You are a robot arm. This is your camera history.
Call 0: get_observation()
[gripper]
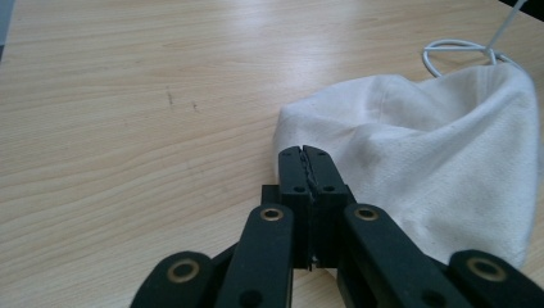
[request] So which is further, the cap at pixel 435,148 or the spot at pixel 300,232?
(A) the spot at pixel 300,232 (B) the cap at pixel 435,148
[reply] B
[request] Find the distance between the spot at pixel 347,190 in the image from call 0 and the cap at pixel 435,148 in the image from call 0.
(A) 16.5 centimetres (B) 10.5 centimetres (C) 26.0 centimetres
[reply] B
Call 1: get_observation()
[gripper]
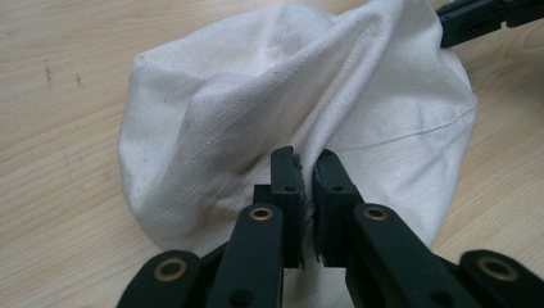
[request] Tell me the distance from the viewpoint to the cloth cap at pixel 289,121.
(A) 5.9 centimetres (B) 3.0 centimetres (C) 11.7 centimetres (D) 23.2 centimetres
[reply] C
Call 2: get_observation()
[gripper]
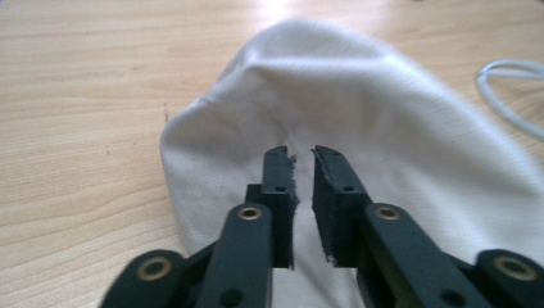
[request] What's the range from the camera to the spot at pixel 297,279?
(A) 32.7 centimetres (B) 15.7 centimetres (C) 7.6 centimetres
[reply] B
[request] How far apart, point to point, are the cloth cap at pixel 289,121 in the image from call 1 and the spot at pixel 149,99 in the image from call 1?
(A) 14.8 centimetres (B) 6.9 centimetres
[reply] B
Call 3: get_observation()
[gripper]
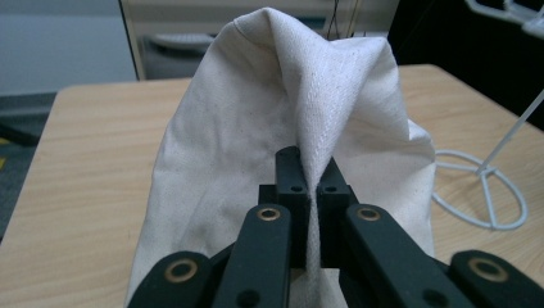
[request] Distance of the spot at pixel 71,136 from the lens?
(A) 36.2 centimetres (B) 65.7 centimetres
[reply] A
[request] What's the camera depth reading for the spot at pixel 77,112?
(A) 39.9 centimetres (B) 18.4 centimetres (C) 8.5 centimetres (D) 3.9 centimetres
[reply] A
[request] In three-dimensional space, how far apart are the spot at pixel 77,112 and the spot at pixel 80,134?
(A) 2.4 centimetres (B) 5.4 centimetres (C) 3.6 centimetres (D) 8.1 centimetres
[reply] B
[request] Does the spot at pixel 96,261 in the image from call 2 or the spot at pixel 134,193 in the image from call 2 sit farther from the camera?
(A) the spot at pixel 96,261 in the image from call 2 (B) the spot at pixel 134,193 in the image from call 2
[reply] B
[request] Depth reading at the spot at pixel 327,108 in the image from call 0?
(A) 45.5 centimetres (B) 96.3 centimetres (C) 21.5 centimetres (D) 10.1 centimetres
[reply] C
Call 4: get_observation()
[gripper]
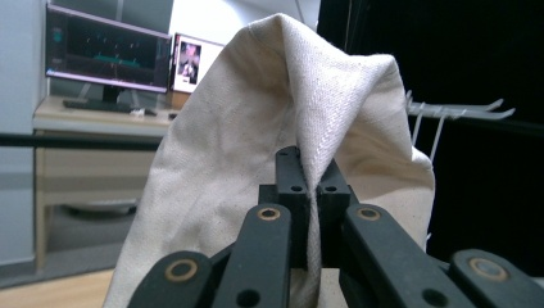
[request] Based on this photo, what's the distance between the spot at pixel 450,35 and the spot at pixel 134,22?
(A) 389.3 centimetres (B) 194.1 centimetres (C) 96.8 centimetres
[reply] B
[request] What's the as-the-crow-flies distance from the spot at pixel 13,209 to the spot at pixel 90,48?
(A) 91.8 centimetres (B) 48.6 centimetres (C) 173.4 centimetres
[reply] A
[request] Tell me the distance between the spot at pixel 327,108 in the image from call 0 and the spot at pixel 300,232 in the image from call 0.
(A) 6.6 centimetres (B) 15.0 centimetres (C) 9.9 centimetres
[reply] B
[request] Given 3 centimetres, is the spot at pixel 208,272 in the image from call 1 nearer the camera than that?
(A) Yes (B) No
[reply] B
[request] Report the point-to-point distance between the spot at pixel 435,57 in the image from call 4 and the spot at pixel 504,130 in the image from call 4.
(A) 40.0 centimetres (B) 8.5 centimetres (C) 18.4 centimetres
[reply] A
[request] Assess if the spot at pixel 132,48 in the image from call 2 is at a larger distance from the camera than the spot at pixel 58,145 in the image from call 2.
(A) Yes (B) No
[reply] A
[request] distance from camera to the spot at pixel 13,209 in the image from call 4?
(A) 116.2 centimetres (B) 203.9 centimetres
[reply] A
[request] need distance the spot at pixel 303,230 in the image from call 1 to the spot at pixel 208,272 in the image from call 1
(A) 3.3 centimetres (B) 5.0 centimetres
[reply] A
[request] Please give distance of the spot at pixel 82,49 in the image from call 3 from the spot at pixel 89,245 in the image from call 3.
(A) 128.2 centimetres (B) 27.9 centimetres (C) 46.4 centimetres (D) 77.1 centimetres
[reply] A
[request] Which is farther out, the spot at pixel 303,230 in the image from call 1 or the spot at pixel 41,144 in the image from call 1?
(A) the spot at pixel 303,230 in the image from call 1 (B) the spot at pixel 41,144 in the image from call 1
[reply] B
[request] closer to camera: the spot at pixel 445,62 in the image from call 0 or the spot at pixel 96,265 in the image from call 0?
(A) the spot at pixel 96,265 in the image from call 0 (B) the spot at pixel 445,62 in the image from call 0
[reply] A
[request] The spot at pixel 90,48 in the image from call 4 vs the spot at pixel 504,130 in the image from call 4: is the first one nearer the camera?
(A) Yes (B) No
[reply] B
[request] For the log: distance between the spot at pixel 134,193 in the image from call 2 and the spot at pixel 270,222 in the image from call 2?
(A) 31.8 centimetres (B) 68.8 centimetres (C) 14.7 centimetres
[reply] C
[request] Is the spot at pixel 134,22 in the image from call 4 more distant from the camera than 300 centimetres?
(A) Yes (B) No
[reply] B
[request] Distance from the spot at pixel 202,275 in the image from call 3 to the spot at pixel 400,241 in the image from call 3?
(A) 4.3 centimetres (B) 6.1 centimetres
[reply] A
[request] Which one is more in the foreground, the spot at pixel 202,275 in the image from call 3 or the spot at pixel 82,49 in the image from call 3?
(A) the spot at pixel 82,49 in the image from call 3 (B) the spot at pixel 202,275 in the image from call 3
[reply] B
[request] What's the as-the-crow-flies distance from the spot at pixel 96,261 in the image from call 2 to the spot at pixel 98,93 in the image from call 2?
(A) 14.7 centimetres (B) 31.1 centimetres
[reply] A
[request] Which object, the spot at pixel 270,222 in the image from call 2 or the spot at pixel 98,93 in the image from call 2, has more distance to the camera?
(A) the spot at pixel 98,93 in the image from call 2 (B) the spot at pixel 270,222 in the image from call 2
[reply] A
